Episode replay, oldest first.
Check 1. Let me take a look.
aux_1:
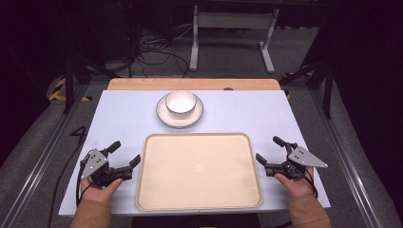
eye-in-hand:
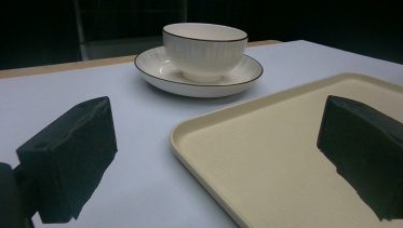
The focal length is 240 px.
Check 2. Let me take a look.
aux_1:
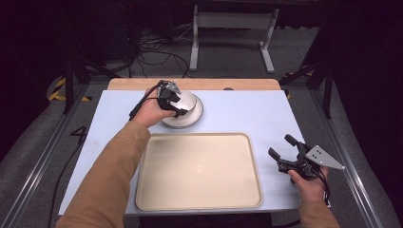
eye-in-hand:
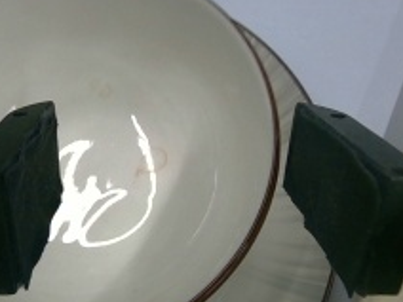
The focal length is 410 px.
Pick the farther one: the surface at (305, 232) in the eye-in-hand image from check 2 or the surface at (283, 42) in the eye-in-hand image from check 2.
surface at (283, 42) in the eye-in-hand image from check 2
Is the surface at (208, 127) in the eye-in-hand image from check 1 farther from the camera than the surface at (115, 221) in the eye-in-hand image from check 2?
yep
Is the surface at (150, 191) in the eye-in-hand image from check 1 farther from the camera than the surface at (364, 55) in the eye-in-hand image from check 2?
nope
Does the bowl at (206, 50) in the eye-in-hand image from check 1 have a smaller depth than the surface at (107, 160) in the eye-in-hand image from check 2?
nope
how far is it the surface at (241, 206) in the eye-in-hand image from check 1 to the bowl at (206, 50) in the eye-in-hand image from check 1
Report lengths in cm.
18
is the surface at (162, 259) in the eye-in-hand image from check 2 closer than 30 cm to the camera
yep
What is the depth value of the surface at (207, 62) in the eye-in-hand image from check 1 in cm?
29
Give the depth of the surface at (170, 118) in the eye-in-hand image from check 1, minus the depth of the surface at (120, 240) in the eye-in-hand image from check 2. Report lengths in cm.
10
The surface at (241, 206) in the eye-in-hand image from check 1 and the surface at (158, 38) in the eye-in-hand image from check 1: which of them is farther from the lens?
surface at (158, 38) in the eye-in-hand image from check 1
